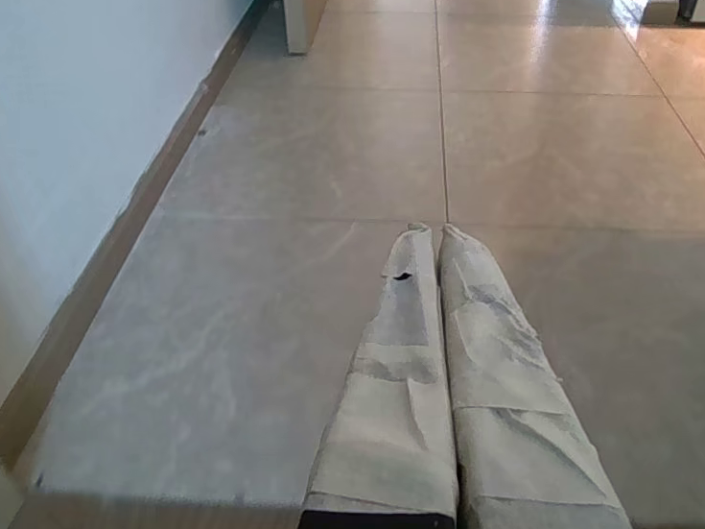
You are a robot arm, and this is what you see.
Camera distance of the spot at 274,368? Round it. about 1.0 meters
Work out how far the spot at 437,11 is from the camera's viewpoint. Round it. about 2.2 meters
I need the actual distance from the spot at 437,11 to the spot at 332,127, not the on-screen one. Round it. about 0.9 meters
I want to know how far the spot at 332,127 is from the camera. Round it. about 1.6 meters
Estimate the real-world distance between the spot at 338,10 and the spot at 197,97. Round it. about 0.9 meters
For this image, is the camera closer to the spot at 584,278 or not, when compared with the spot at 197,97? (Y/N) Y
